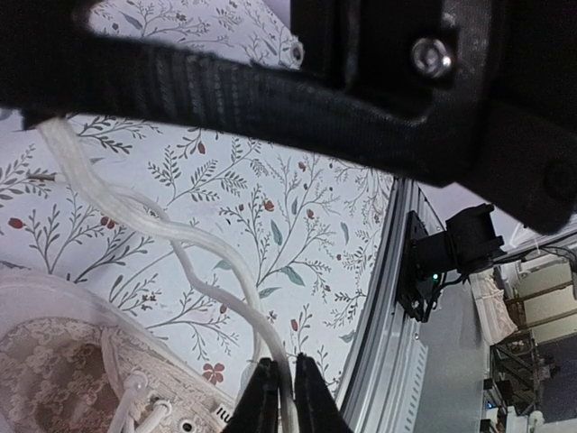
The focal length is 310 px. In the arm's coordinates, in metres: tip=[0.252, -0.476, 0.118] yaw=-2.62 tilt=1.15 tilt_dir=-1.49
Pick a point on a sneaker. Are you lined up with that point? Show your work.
Sneaker: at (83, 369)
Spot straight below the gripper: (191, 365)
Gap right in the image ~ -0.053 m
Gap up in the image ~ -0.010 m
Image right, in the arm's axes = (cos(yaw), sin(yaw)) = (cos(-2.62), sin(-2.62)) = (-0.867, -0.498)
Image up, in the arm's axes = (-sin(yaw), cos(yaw)) = (0.498, -0.867)
Move = gap right * image right + gap up * image up = -0.053 * (-0.867, -0.498) + (-0.010) * (0.498, -0.867) = (0.041, 0.035) m
New position = tip + move = (0.252, -0.476) + (0.041, 0.035) = (0.293, -0.441) m
Length of the move = sqrt(0.041**2 + 0.035**2) = 0.054 m
Lined up (within 0.02 m)? 0.054 >= 0.02, so no
